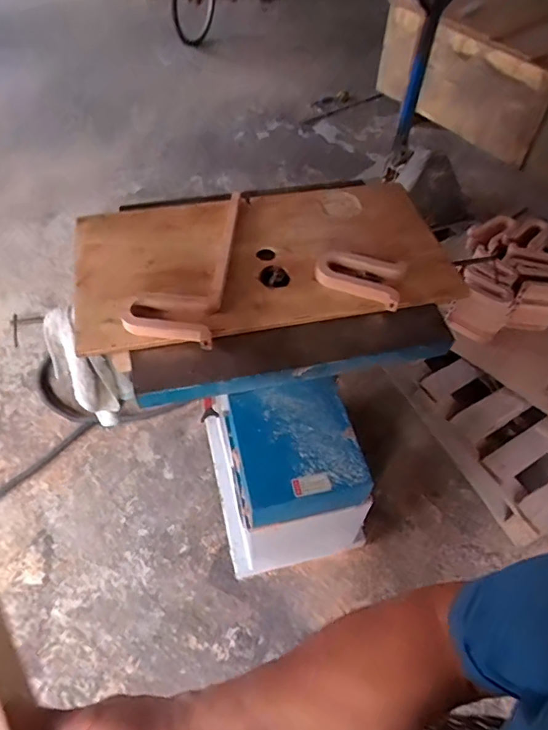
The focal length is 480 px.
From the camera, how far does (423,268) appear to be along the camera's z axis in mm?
1080

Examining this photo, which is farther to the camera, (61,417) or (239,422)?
(61,417)

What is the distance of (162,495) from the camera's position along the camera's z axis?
1522mm

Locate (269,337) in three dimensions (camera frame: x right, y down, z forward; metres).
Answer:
(-0.008, -0.055, 0.976)

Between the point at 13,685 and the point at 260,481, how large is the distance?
733 mm

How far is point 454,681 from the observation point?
36.4 cm

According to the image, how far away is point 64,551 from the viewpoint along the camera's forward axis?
1407mm

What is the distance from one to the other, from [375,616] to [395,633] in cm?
1.9

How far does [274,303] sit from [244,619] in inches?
35.08

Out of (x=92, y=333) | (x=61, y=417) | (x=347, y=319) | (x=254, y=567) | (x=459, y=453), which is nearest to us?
(x=92, y=333)

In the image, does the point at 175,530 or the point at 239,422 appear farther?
the point at 175,530

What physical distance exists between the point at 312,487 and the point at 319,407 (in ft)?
0.661

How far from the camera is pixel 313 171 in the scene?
261.9 cm

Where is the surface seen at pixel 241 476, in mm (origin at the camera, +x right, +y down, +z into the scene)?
(-76, 263, 1141)

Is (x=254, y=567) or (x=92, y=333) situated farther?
(x=254, y=567)

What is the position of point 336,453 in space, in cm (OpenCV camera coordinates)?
(14.3, 20.4, 110.5)

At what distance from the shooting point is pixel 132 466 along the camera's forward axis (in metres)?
1.579

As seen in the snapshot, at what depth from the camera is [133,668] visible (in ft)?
4.007

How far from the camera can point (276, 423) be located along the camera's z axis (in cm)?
115.1

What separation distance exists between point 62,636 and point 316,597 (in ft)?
2.212

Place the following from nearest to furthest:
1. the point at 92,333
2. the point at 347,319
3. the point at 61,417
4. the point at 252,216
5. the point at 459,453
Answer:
1. the point at 92,333
2. the point at 347,319
3. the point at 252,216
4. the point at 459,453
5. the point at 61,417

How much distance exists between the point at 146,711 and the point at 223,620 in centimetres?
103.4

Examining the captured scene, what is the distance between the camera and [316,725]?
1.202 feet
